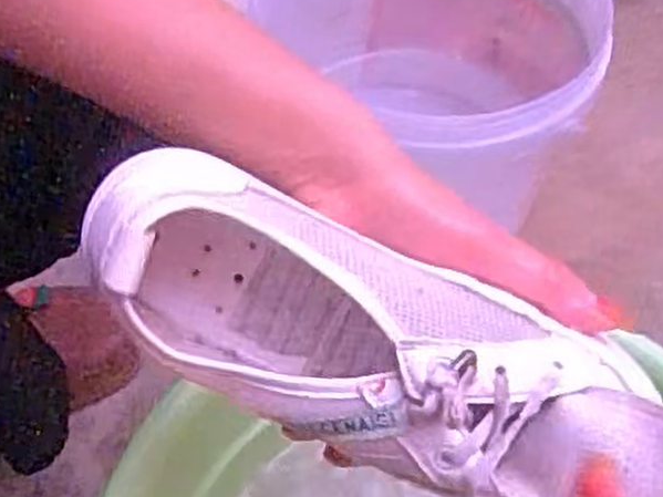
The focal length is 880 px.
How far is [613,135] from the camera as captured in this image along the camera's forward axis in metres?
0.817

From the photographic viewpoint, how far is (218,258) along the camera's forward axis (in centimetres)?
31.8

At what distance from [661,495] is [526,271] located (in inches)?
3.48

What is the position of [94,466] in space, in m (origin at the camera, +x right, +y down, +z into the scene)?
(-0.166, 0.152, 0.601)

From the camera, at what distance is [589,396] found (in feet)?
0.966

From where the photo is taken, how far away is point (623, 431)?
28.6cm

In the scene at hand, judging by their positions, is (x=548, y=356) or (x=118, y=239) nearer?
(x=118, y=239)

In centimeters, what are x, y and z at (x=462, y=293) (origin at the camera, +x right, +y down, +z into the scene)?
(4.5, 1.6, 30.5)

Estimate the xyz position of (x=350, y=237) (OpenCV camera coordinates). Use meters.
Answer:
(0.006, -0.004, 0.296)

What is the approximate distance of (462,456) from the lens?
298mm

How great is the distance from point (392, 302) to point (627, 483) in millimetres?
96

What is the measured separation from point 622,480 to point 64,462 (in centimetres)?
42.8

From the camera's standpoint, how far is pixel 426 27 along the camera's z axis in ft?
2.401

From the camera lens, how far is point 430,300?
297mm

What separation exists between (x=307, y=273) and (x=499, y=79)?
45.4cm

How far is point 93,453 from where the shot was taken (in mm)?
605

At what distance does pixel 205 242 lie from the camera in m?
0.316

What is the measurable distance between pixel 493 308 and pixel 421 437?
52mm

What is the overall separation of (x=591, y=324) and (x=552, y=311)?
1.7cm

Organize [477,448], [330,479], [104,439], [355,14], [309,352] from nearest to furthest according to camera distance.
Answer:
[477,448] < [309,352] < [330,479] < [104,439] < [355,14]

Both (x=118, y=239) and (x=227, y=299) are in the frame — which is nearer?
(x=118, y=239)

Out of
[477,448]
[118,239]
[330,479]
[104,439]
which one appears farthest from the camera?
[104,439]
